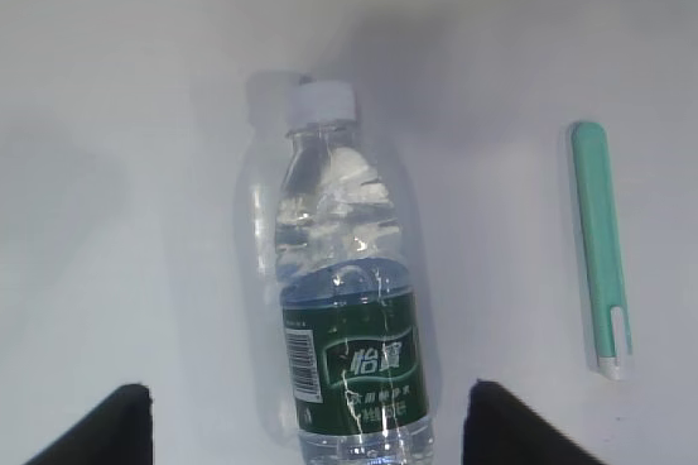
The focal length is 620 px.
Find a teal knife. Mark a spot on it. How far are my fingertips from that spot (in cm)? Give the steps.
Where the fingertips would meet: at (308, 427), depth ≈ 12.0 cm
Teal knife: at (598, 240), depth ≈ 31.1 cm
Ahead = object depth − fingertip depth = 31.1 − 12.0 = 19.1 cm
Right of the fingertips ≈ 14.8 cm
Down from the fingertips ≈ -4.3 cm
Total distance = √(ahead² + right² + down²) = √(19.1² + 14.8² + (-4.3)²) = 24.5 cm
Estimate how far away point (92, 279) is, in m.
0.30
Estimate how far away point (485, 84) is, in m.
0.31
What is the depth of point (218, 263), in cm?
30.6
